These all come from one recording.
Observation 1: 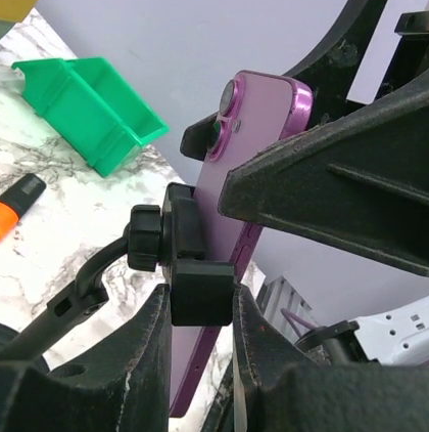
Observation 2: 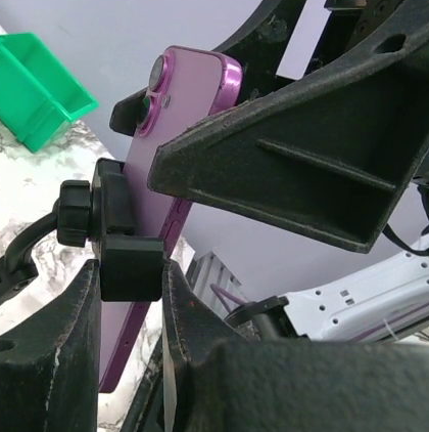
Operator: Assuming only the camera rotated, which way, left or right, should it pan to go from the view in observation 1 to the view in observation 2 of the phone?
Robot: right
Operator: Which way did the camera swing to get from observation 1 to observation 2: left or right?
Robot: right
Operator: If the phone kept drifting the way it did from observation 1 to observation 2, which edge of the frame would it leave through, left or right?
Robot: left
